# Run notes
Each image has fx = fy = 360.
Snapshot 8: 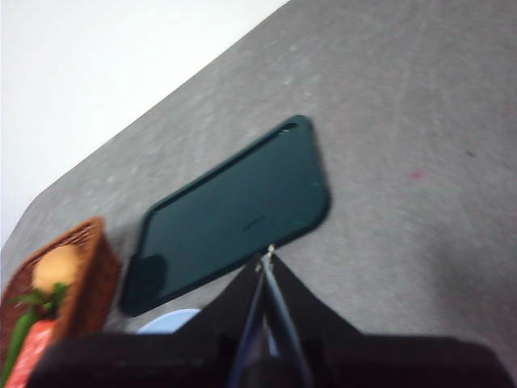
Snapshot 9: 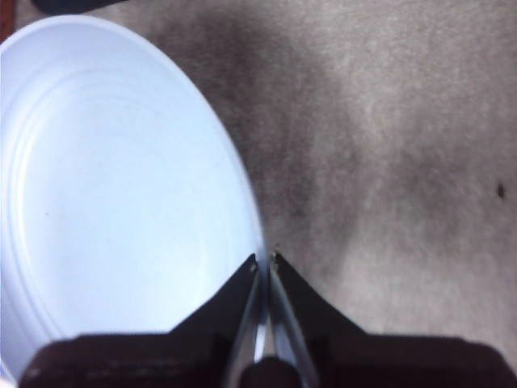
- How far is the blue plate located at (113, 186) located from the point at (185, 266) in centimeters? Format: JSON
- {"answer_cm": 5.6}
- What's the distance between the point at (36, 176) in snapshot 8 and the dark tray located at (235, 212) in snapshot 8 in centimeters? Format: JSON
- {"answer_cm": 81.8}
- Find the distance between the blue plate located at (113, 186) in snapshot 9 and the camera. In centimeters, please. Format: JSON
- {"answer_cm": 18.4}
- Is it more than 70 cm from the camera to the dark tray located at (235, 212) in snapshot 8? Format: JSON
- {"answer": false}
